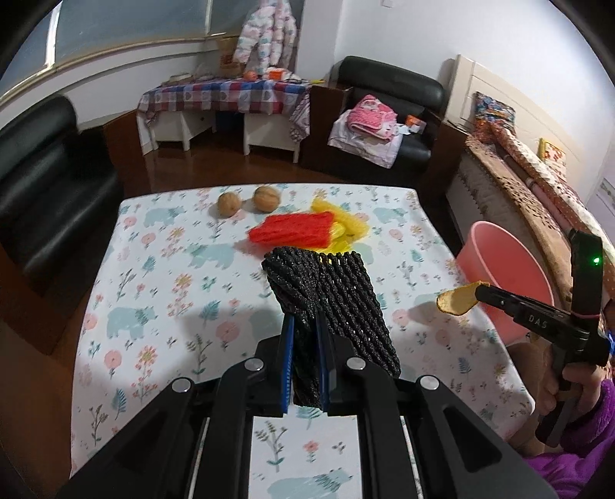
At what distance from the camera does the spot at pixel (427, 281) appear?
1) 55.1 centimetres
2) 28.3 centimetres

2) 28.3 centimetres

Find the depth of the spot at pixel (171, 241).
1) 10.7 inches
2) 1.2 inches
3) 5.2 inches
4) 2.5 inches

1) 10.7 inches

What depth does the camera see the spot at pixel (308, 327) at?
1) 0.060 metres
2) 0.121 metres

2) 0.121 metres

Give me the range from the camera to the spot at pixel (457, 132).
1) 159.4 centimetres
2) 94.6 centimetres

2) 94.6 centimetres

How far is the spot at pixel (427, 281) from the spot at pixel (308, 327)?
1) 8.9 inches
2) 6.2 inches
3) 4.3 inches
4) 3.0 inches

1) 8.9 inches

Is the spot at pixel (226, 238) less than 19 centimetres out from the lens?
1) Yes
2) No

2) No

